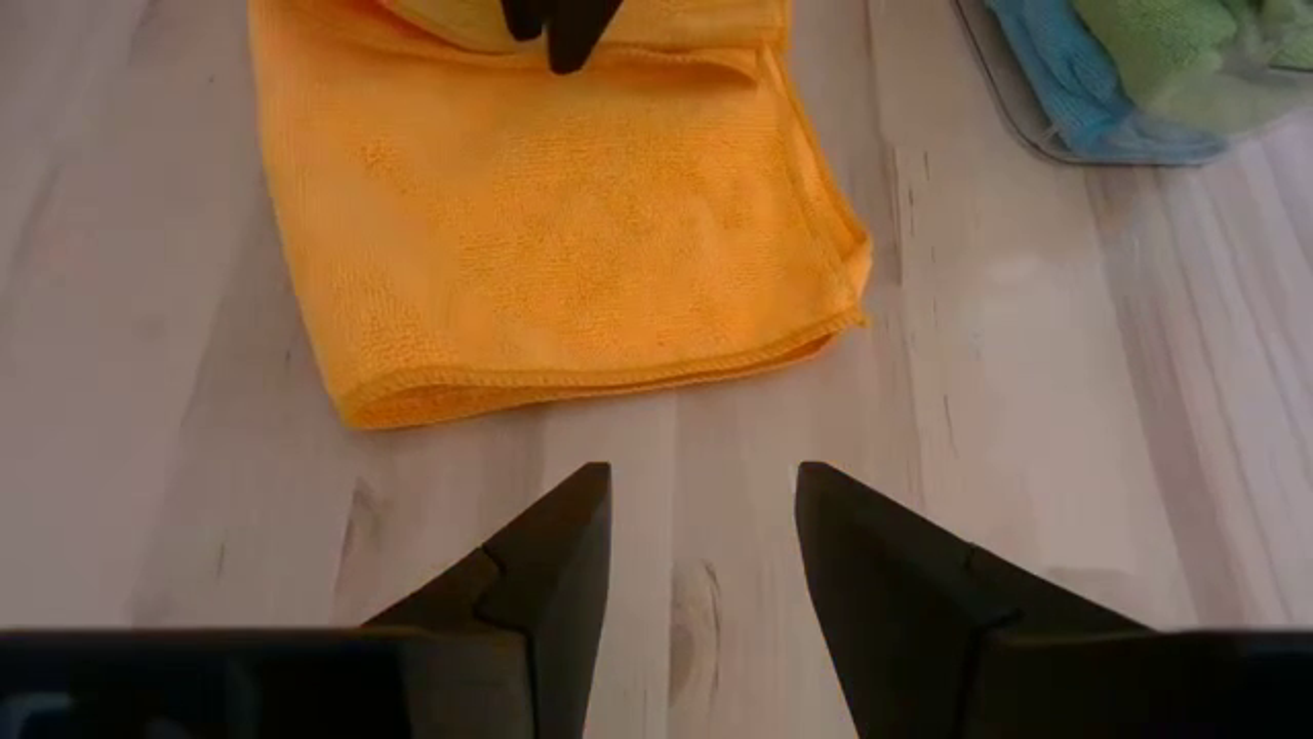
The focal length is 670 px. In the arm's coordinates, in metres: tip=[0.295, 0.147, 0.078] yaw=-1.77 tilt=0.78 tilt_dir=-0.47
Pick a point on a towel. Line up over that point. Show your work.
Towel: pixel (556, 228)
Where the gripper would land: (602, 557)
Error right in the picture ≈ -0.019 m
Error up in the picture ≈ 0.104 m
Picture right, in the arm's axes = (cos(yaw), sin(yaw)) = (cos(-1.77), sin(-1.77)) = (-0.198, -0.980)
Picture up, in the arm's axes = (-sin(yaw), cos(yaw)) = (0.980, -0.198)
Move = error right × picture right + error up × picture up = -0.019 × (-0.198, -0.980) + 0.104 × (0.980, -0.198) = (0.106, -0.002) m
Goal = tip + move = (0.295, 0.147) + (0.106, -0.002) = (0.401, 0.145) m
Distance to move = √(0.106² + (-0.002)²) = 0.106 m
Lined up before moving (within 0.02 m)? 0.106 ≥ 0.02, so no
